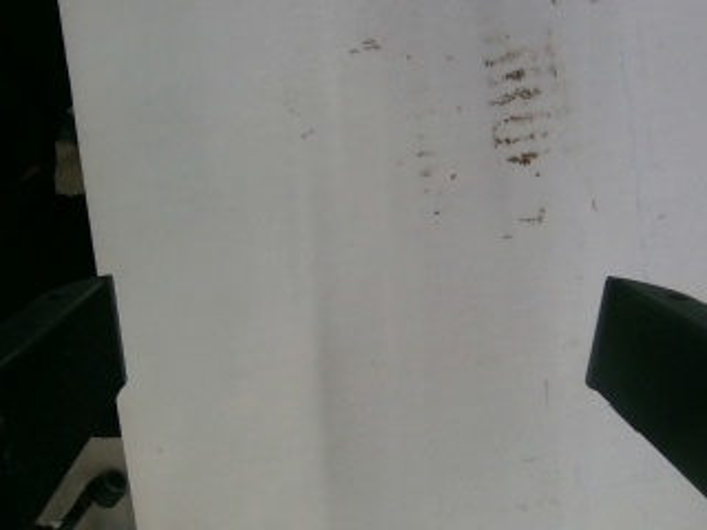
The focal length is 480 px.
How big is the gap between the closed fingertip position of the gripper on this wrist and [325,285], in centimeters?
14.8

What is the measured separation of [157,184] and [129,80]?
0.188 feet

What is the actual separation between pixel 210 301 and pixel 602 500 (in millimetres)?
246

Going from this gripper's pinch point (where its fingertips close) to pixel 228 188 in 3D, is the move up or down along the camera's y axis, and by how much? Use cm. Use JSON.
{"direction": "up", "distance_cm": 4.9}

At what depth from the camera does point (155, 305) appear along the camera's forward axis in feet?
0.822

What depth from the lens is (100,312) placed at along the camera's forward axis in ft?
0.272

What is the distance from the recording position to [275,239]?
0.256 metres

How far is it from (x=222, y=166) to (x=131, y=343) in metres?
0.108

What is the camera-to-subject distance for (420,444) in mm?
269

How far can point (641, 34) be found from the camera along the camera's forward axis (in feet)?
0.897

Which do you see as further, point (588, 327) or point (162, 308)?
point (588, 327)

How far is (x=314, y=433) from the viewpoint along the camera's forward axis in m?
0.262

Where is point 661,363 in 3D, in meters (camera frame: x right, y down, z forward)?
(0.050, 0.016, 0.083)

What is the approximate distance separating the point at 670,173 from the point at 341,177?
7.11 inches

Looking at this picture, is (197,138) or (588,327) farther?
(588,327)

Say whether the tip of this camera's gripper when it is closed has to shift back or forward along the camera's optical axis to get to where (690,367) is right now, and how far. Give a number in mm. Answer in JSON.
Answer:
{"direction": "back", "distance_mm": 35}

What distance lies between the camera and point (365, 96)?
0.259m

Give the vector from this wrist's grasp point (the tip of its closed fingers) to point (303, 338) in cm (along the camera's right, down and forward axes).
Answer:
(-2.6, 3.2, 14.7)

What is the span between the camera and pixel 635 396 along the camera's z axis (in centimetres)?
8.9

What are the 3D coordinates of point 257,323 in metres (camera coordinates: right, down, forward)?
(-0.053, 0.032, 0.257)

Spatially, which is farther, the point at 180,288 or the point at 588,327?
the point at 588,327

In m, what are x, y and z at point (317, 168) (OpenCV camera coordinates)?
(-0.020, -0.052, 0.257)

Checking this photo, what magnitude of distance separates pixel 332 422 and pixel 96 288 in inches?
7.95

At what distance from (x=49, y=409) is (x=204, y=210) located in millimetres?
194

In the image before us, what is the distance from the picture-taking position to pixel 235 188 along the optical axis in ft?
0.830
